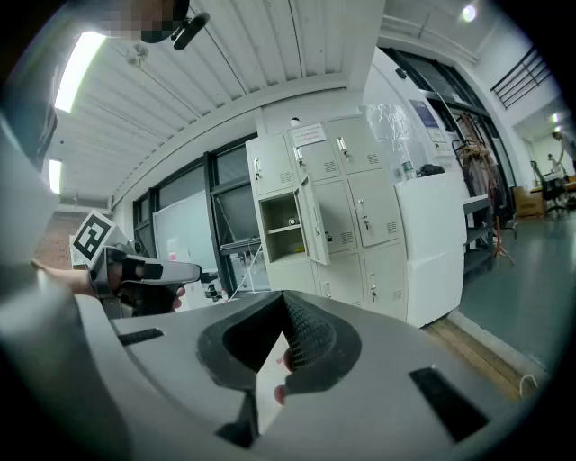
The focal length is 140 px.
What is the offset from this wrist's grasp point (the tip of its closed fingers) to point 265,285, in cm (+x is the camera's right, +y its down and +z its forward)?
(-28.1, 79.4, 167.5)

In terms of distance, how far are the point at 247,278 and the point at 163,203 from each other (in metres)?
2.304

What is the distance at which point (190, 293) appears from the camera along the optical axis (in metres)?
1.238

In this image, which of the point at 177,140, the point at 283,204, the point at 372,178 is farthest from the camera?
the point at 177,140

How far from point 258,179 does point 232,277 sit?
154.1cm

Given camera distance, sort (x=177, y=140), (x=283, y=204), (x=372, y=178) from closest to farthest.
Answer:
1. (x=372, y=178)
2. (x=283, y=204)
3. (x=177, y=140)

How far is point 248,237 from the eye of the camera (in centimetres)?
181.9

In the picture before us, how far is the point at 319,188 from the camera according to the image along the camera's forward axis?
2.650 ft

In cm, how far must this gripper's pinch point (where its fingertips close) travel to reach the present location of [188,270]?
13.5

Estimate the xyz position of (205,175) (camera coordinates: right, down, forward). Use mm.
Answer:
(-1186, -740, 1774)

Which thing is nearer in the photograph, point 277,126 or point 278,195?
point 278,195

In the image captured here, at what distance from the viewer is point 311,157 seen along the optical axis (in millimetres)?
820

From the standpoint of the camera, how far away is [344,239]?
77.2 centimetres

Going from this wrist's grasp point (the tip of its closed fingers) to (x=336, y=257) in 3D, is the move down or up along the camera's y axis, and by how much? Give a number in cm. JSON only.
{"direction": "down", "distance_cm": 14.6}

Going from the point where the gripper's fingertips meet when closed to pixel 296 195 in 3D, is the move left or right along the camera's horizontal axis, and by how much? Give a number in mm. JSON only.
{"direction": "right", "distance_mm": 74}

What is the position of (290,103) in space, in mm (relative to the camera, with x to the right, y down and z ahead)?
(56, -1505, 1338)

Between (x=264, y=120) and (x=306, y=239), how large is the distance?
1.522m

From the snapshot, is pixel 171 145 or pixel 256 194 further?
pixel 171 145

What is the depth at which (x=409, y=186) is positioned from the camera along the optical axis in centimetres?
64.7

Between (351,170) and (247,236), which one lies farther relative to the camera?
(247,236)

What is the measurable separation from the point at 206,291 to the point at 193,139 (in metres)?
2.203

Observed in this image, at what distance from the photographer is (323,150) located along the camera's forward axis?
80.5 cm

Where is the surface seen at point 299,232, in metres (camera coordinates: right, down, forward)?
(0.123, 0.070, 1.229)

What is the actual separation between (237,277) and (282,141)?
72.15 inches

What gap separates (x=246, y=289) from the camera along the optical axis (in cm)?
184.9

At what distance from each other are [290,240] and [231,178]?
136.4cm

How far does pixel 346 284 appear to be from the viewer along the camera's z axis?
0.761 metres
